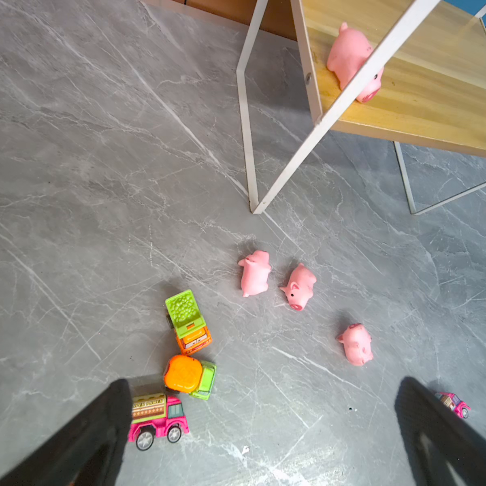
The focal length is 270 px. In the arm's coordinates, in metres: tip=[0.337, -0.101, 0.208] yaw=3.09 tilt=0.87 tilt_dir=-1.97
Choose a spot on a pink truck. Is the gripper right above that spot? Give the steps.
Pink truck: pixel (158, 414)
Where the gripper would land: (193, 363)
Gap right in the image ≈ -0.022 m
Gap up in the image ≈ -0.035 m
Image right, in the arm's axes = (cos(yaw), sin(yaw)) = (cos(3.09), sin(3.09)) = (-0.999, 0.052)
Image up, in the arm's axes = (-sin(yaw), cos(yaw)) = (-0.052, -0.999)
Move = gap right × image right + gap up × image up = -0.022 × (-0.999, 0.052) + (-0.035) × (-0.052, -0.999) = (0.024, 0.034) m
Goal = tip + move = (0.337, -0.101) + (0.024, 0.034) = (0.361, -0.067) m
Distance to move = √(0.024² + 0.034²) = 0.042 m
Lined up (within 0.02 m)? 0.042 ≥ 0.02, so no
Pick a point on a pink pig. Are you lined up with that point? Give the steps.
Pink pig: pixel (299, 290)
Where the gripper would land: (193, 363)
Gap right in the image ≈ 0.110 m
Gap up in the image ≈ 0.065 m
Image right, in the arm's axes = (cos(yaw), sin(yaw)) = (cos(3.09), sin(3.09)) = (-0.999, 0.052)
Image up, in the arm's axes = (-sin(yaw), cos(yaw)) = (-0.052, -0.999)
Move = gap right × image right + gap up × image up = 0.110 × (-0.999, 0.052) + 0.065 × (-0.052, -0.999) = (-0.113, -0.059) m
Goal = tip + move = (0.337, -0.101) + (-0.113, -0.059) = (0.224, -0.160) m
Distance to move = √((-0.113)² + (-0.059)²) = 0.127 m
Lined up (within 0.02 m)? 0.127 ≥ 0.02, so no
